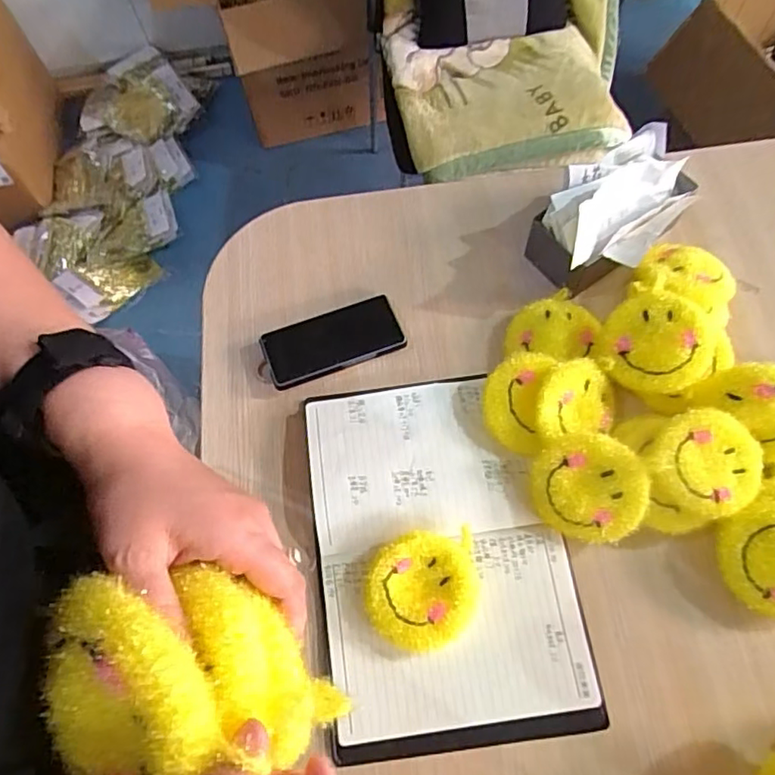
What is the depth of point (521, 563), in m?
0.591
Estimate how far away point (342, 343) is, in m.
0.684
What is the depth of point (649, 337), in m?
0.600
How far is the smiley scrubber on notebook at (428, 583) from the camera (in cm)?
57.8
